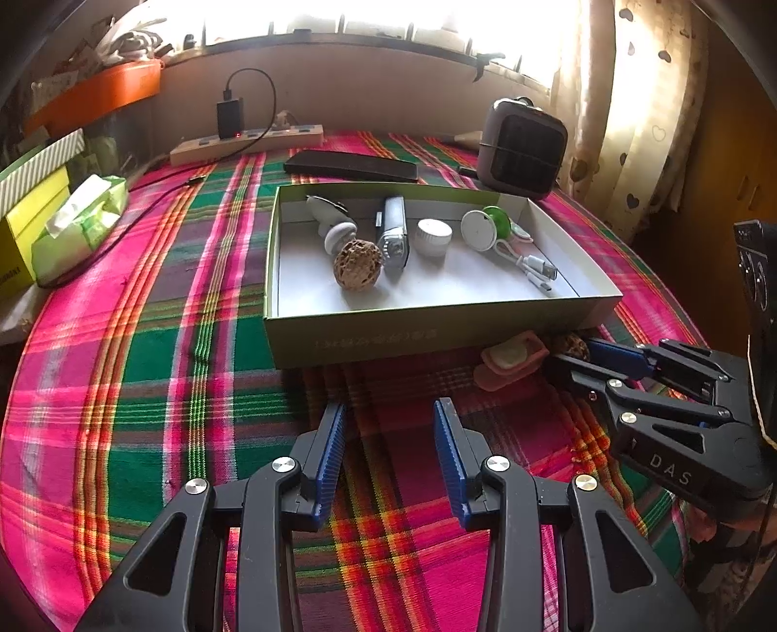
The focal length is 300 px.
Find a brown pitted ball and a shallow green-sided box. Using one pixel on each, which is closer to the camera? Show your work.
Brown pitted ball: pixel (360, 259), depth ≈ 16.3 cm
Shallow green-sided box: pixel (481, 314), depth ≈ 14.2 cm
Comparison: 14.2 < 16.3
Answer: shallow green-sided box
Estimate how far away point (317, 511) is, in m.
0.066
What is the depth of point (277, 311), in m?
0.155
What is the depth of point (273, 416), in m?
0.126
